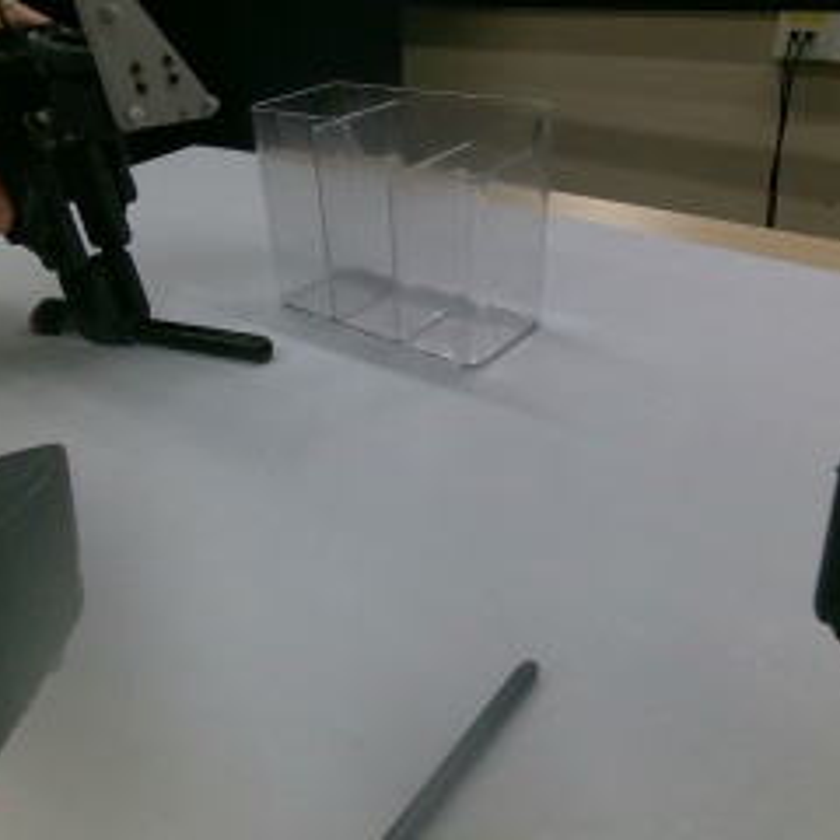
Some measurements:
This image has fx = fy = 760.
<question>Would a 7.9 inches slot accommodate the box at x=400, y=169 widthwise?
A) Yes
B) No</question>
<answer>A</answer>
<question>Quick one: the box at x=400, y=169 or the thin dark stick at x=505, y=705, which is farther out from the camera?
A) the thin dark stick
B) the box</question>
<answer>B</answer>
